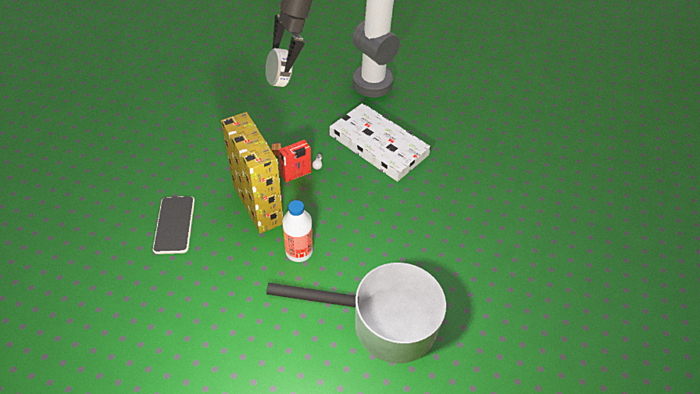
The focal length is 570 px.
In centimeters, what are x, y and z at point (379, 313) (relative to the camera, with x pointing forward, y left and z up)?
(115.6, -5.9, -23.7)

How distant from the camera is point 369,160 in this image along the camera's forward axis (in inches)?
55.95

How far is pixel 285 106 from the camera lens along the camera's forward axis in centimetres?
154.5

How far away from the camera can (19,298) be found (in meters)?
1.157

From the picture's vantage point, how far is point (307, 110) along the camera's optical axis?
1.538 m

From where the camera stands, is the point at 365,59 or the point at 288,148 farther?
the point at 365,59

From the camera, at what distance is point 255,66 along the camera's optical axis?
5.417 ft

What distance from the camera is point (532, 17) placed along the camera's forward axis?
6.083ft

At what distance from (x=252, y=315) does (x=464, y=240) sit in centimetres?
49.3

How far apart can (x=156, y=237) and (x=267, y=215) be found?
0.818 ft

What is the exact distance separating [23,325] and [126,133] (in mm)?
542

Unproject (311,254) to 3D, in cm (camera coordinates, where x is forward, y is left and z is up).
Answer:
(124.5, 8.4, -12.5)

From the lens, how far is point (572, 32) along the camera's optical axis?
180.9 centimetres

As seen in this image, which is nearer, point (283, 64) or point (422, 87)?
point (283, 64)

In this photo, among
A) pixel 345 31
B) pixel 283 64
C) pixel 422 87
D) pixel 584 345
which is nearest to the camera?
pixel 584 345

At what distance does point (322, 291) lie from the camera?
1068 millimetres

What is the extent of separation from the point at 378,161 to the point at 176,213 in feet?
1.609

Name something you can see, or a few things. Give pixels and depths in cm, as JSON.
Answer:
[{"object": "bottle", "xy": [298, 232], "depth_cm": 115.0}, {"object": "phone", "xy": [173, 225], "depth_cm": 127.4}, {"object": "can", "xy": [277, 68], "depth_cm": 128.8}, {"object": "box", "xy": [294, 160], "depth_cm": 133.4}]
